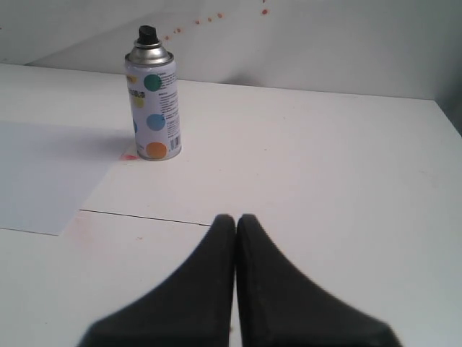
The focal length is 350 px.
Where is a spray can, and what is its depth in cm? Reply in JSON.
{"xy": [152, 107], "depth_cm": 43.9}
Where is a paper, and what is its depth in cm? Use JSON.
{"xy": [43, 177], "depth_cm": 44.5}
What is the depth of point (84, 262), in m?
0.336
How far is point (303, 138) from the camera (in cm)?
54.8
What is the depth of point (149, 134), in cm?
46.1
